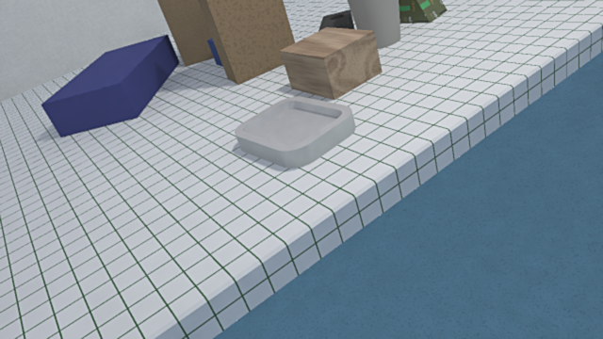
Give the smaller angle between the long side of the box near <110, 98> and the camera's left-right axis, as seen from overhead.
88 degrees
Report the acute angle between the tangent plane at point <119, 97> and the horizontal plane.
90 degrees
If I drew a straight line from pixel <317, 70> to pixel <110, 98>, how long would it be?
11 inches
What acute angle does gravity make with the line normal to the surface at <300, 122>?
0 degrees
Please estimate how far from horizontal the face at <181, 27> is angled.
90 degrees
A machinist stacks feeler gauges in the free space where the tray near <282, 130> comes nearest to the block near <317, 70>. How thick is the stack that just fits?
1 inch
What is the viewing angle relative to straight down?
60 degrees
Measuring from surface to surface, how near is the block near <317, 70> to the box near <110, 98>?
8 inches
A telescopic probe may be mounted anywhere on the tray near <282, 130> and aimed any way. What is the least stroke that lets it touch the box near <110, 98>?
8 inches
